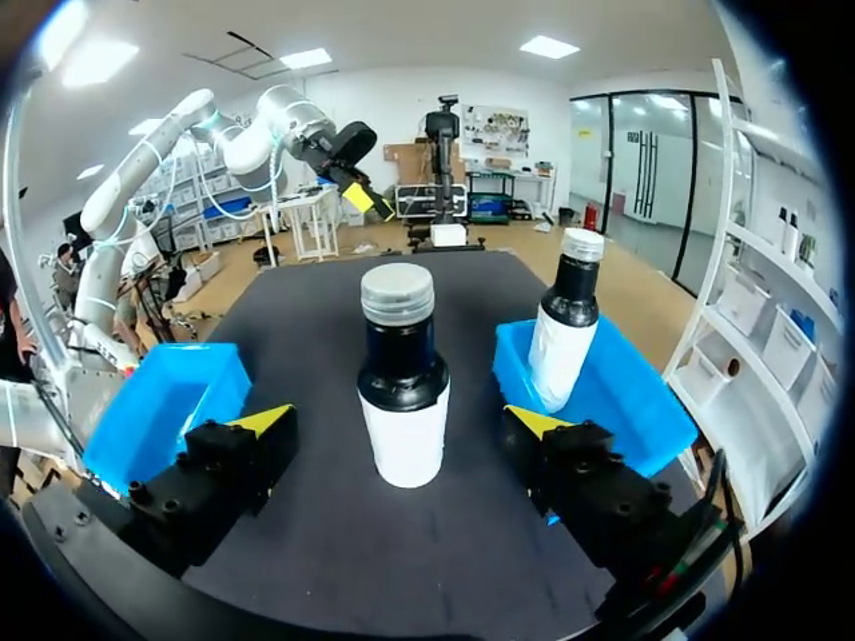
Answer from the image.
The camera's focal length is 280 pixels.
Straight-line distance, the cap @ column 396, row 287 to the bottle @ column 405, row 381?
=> Approximately 6 centimeters
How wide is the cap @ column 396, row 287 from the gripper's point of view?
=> Approximately 4 centimeters
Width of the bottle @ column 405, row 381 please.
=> Approximately 6 centimeters
